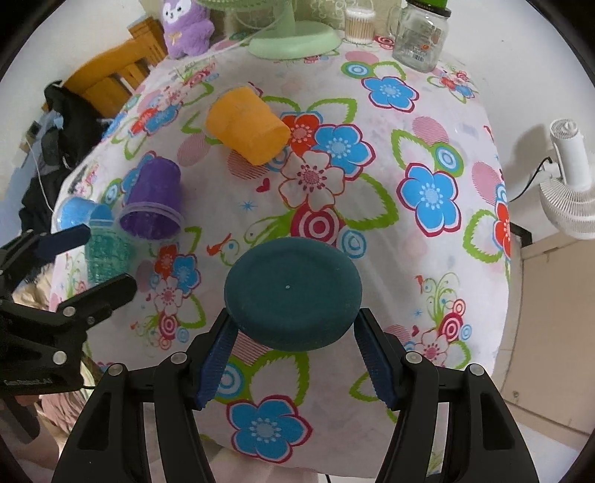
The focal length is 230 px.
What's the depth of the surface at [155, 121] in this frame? Around 28.2 cm.
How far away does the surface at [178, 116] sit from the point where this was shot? Around 27.5 cm.
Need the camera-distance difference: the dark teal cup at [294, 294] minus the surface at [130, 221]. Around -10.0 cm.
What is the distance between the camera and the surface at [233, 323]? Around 9.9 cm.
